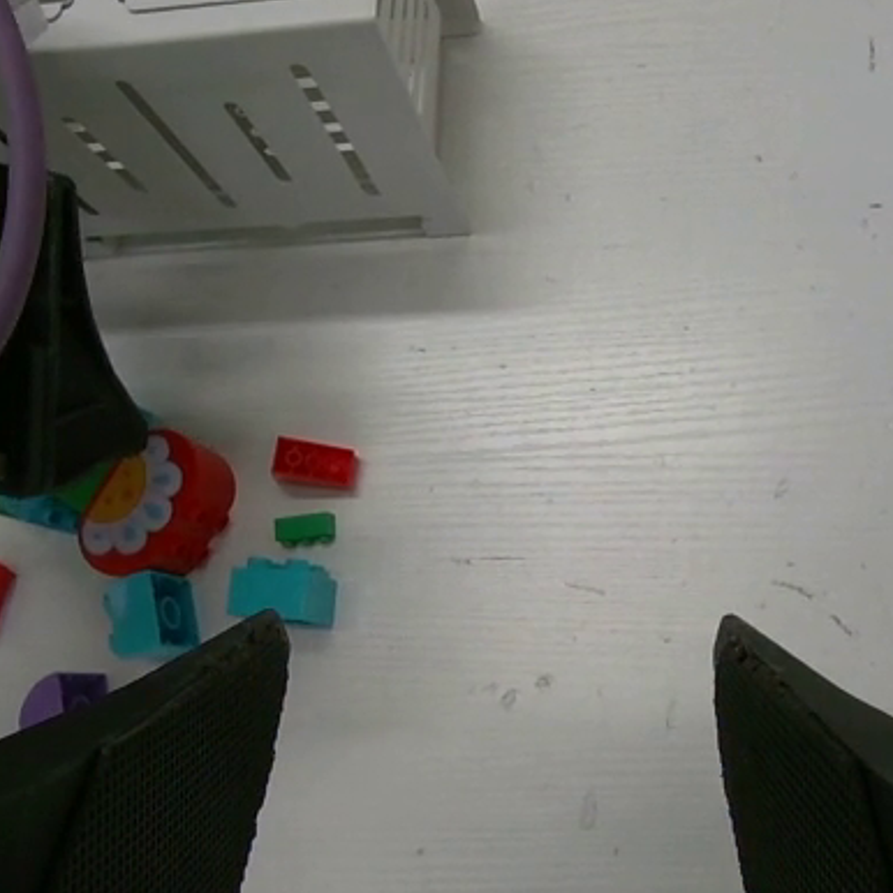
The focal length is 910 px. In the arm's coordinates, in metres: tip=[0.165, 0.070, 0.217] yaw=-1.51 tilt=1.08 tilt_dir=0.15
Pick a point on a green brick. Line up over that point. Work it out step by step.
Green brick: at (294, 528)
Going straight down, the gripper lands at: (610, 679)
Error right in the image ≈ -0.130 m
Error up in the image ≈ 0.061 m
Image right, in the arm's axes = (cos(yaw), sin(yaw)) = (cos(-1.51), sin(-1.51)) = (0.061, -0.998)
Image up, in the arm's axes = (-sin(yaw), cos(yaw)) = (0.998, 0.061)
Move = error right * image right + error up * image up = -0.130 * (0.061, -0.998) + 0.061 * (0.998, 0.061) = (0.053, 0.133) m
New position = tip + move = (0.165, 0.070) + (0.053, 0.133) = (0.218, 0.203) m
Length of the move = sqrt(0.053^2 + 0.133^2) = 0.143 m
Already lined up (within 0.02 m)? 0.143 >= 0.02, so no
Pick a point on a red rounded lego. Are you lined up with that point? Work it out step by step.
Red rounded lego: at (156, 517)
Going straight down, the gripper lands at: (610, 679)
Error right in the image ≈ -0.178 m
Error up in the image ≈ 0.062 m
Image right, in the arm's axes = (cos(yaw), sin(yaw)) = (cos(-1.51), sin(-1.51)) = (0.061, -0.998)
Image up, in the arm's axes = (-sin(yaw), cos(yaw)) = (0.998, 0.061)
Move = error right * image right + error up * image up = -0.178 * (0.061, -0.998) + 0.062 * (0.998, 0.061) = (0.051, 0.181) m
New position = tip + move = (0.165, 0.070) + (0.051, 0.181) = (0.216, 0.251) m
Length of the move = sqrt(0.051^2 + 0.181^2) = 0.188 m
Lined up (within 0.02 m)? 0.188 >= 0.02, so no
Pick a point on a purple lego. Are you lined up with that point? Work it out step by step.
Purple lego: at (49, 695)
Going straight down, the gripper lands at: (610, 679)
Error right in the image ≈ -0.218 m
Error up in the image ≈ -0.009 m
Image right, in the arm's axes = (cos(yaw), sin(yaw)) = (cos(-1.51), sin(-1.51)) = (0.061, -0.998)
Image up, in the arm's axes = (-sin(yaw), cos(yaw)) = (0.998, 0.061)
Move = error right * image right + error up * image up = -0.218 * (0.061, -0.998) + (-0.009) * (0.998, 0.061) = (-0.022, 0.217) m
New position = tip + move = (0.165, 0.070) + (-0.022, 0.217) = (0.143, 0.287) m
Length of the move = sqrt((-0.022)^2 + 0.217^2) = 0.218 m
Lined up (within 0.02 m)? 0.218 >= 0.02, so no
